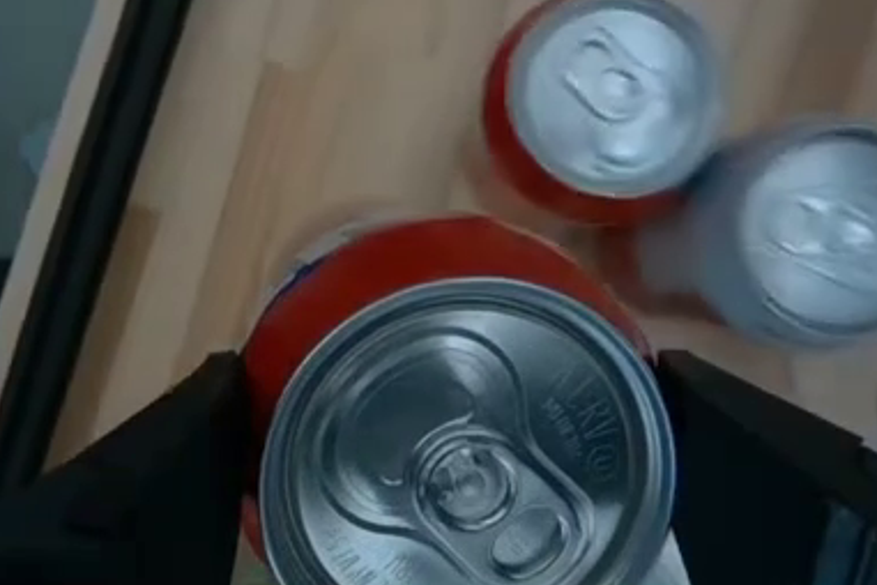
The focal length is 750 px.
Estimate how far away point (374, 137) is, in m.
0.32
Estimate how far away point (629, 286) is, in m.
0.30
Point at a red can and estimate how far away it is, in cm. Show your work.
Location: (604, 114)
Edges: (484, 107), (721, 107)
Apparent span = 721 − 484 = 237 px
Actual span ≈ 6.0 cm
Distance = focal length × actual span ÷ apparent span = 750 × 6.0 ÷ 237 = 19.0 cm
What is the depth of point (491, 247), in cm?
9.6
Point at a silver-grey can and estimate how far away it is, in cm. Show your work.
Location: (466, 470)
Edges: (261, 472), (673, 472)
Apparent span = 673 − 261 = 412 px
Actual span ≈ 5.0 cm
Distance = focal length × actual span ÷ apparent span = 750 × 5.0 ÷ 412 = 9.1 cm
